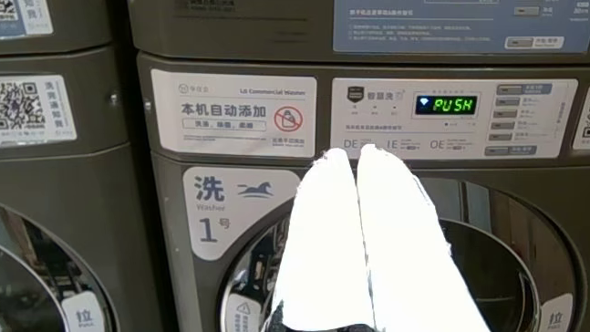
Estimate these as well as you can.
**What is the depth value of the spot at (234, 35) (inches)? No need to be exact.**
25 inches.

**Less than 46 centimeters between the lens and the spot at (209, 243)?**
No.

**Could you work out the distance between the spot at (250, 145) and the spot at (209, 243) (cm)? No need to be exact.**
16 centimeters.

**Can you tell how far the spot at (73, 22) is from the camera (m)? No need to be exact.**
0.67 meters.

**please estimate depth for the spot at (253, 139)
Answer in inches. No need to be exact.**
28 inches.

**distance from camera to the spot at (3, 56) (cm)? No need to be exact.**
68 centimeters.

